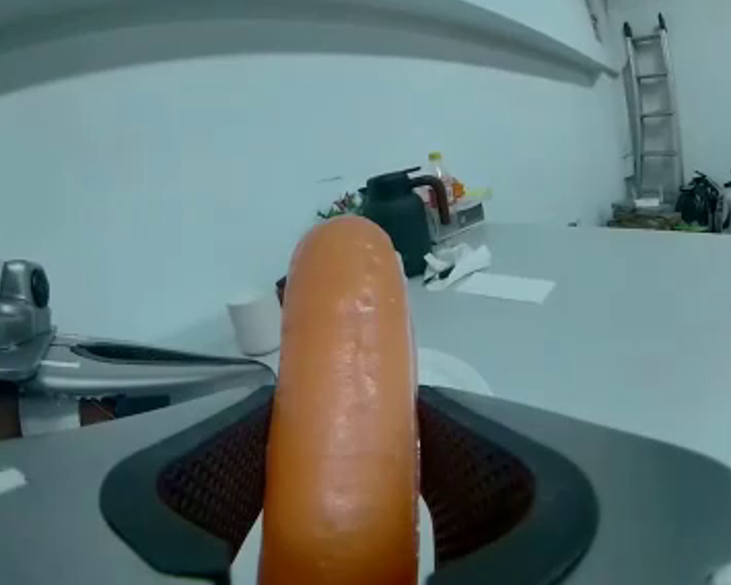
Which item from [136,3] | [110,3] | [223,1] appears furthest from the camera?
[223,1]

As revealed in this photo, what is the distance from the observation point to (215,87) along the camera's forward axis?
1.745ft

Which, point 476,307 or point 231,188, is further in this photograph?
point 231,188

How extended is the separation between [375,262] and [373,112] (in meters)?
0.830

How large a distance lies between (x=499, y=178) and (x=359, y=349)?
1.316 m

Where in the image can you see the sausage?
(342,462)

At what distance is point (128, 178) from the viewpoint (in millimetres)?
490

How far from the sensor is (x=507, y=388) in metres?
0.318

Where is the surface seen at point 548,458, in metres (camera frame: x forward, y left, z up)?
(0.060, -0.038, -0.036)

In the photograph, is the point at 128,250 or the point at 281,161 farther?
the point at 281,161

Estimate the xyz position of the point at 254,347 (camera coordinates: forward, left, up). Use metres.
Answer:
(0.468, 0.169, -0.087)

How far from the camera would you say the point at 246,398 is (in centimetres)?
9.4

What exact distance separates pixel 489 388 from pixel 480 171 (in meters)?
1.011

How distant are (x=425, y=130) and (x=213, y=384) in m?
0.990

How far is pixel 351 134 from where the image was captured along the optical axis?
75.4cm

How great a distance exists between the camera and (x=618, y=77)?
207.8cm

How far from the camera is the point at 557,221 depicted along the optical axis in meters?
1.574

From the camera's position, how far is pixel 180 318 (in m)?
0.619
